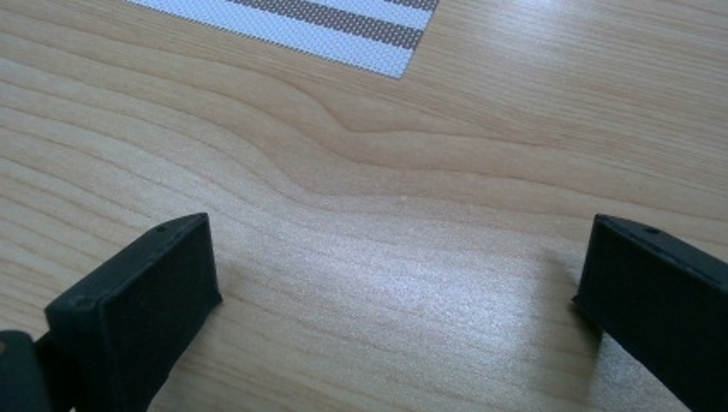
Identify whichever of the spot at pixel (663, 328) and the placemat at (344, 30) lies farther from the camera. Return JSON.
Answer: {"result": "placemat at (344, 30)"}
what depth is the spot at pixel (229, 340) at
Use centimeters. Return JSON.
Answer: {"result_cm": 9.3}
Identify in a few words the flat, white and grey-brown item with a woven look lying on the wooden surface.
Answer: a placemat
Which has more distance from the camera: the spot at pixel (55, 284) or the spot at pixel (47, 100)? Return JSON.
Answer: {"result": "spot at pixel (47, 100)"}
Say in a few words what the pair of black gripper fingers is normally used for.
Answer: grasping and holding objects
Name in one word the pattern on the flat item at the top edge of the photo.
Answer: stripes
